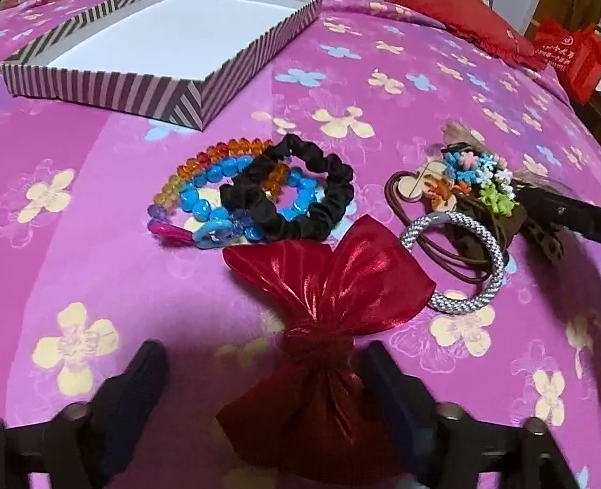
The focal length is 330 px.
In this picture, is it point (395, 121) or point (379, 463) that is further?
point (395, 121)

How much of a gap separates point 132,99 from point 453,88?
1.103 ft

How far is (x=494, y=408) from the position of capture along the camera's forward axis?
0.12m

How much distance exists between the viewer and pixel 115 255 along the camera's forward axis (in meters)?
0.13

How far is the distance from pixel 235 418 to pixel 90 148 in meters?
0.18

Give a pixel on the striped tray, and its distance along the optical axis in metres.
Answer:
(105, 87), 0.171 metres

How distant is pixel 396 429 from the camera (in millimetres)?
76

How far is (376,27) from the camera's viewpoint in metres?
0.41

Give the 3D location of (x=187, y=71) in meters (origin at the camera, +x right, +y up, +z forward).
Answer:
(-0.089, 0.143, 0.229)

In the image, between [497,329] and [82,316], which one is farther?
[497,329]

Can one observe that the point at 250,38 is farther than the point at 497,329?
Yes

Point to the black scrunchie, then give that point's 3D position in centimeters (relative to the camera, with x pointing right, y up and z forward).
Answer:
(296, 201), at (-0.2, 2.1, 16.0)

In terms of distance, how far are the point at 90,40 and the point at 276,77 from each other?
8.88 inches

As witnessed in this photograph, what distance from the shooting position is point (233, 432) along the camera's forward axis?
0.09 metres

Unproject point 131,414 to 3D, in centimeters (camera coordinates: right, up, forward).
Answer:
(-4.6, -4.7, 7.2)

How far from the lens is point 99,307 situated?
0.12 metres

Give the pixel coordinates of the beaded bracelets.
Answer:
(203, 205)

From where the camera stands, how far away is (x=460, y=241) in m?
0.17

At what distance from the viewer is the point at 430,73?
0.33 metres

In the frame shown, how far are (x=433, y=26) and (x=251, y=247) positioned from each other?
674 millimetres

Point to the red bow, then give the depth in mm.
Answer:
[323,312], 118 mm

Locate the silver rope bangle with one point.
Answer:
(460, 265)
